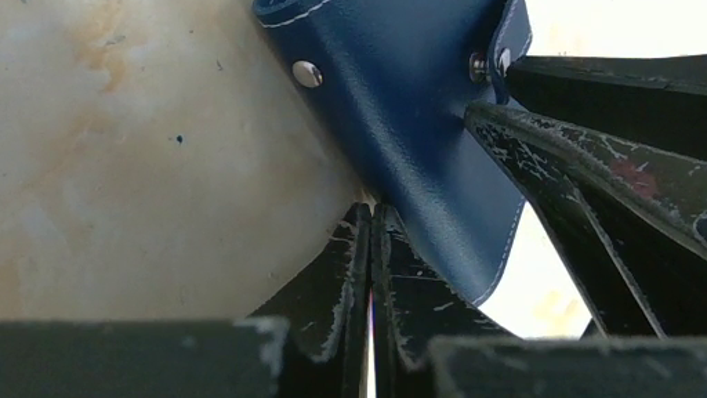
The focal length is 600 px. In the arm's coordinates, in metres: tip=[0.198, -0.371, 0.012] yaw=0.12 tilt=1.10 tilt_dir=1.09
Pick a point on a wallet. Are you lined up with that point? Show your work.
Wallet: at (390, 7)
Going straight down, the gripper lands at: (352, 214)
Offset right in the image: about -0.008 m, ignoring height (the point only appears right of the landing spot because of the viewpoint)
Offset up in the image: about 0.049 m
Image right, in the arm's axes = (cos(yaw), sin(yaw)) = (cos(0.12), sin(0.12)) = (0.993, 0.120)
Image up, in the arm's axes = (-sin(yaw), cos(yaw)) = (-0.120, 0.993)
Move = offset right * image right + offset up * image up = -0.008 * (0.993, 0.120) + 0.049 * (-0.120, 0.993) = (-0.014, 0.048) m
New position = tip + move = (0.198, -0.371) + (-0.014, 0.048) = (0.184, -0.323) m
Distance to move = sqrt((-0.014)^2 + 0.048^2) = 0.050 m
Lined up (within 0.02 m)? 0.050 >= 0.02, so no
